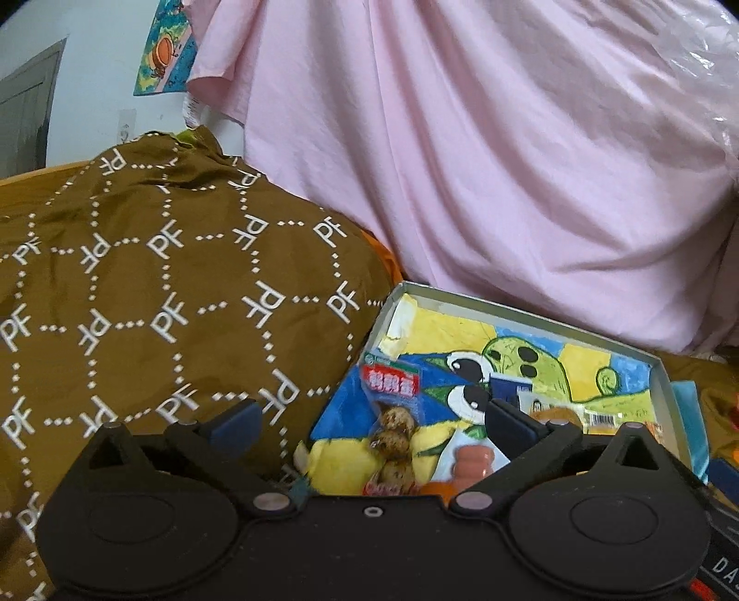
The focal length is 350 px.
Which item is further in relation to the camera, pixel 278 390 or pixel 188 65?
pixel 188 65

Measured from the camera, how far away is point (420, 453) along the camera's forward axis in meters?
0.261

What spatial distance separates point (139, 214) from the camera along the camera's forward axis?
0.793 ft

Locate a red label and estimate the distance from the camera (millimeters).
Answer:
(391, 381), 299 millimeters

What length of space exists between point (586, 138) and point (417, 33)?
25.6 centimetres

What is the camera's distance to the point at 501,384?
317mm

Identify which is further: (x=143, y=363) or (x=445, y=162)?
(x=445, y=162)

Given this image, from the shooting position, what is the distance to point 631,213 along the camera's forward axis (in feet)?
1.120

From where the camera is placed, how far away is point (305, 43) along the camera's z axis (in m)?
0.328

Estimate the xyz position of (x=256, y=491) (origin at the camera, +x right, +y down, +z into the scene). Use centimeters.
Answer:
(-2.4, 3.6, 6.2)

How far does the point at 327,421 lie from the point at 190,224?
0.659ft

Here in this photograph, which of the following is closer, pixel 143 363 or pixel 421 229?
pixel 143 363

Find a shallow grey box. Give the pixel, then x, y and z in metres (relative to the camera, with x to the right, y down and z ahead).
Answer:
(531, 316), at (0.178, -0.002, 0.362)

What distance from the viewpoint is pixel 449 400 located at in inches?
11.99

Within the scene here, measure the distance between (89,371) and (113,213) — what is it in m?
0.141

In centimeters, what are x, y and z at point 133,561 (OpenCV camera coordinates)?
(-3.9, 3.9, 3.5)

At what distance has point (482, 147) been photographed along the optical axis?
36.9 centimetres

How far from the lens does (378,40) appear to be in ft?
1.089

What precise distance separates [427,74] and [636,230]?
1.089 ft
